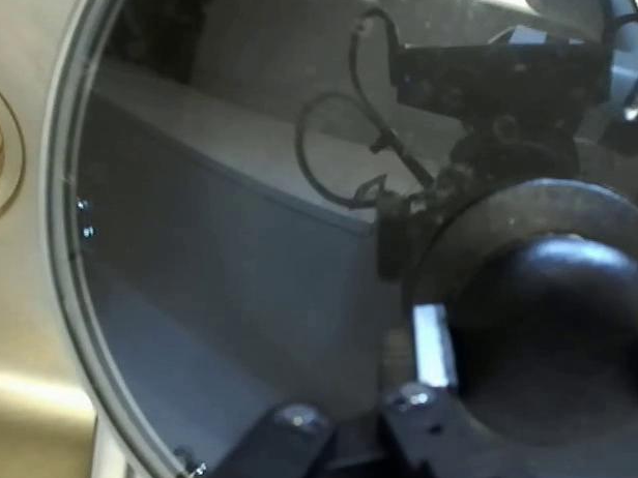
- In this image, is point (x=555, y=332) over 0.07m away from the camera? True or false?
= true
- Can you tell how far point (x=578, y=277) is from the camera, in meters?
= 0.143
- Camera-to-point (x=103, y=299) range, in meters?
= 0.213
